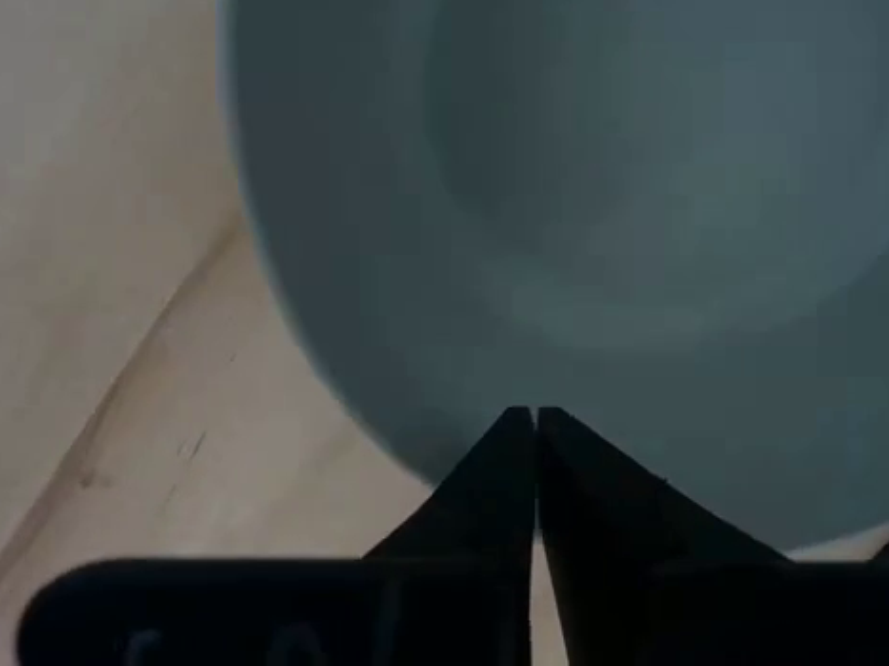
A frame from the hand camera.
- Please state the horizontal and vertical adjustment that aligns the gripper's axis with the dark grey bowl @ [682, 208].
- The gripper should go 40 mm right and 31 mm up.
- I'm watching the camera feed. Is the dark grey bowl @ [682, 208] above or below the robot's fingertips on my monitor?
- In the picture, the dark grey bowl @ [682, 208] is above the robot's fingertips.
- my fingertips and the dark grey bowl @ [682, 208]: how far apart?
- About 81 mm straight-line.
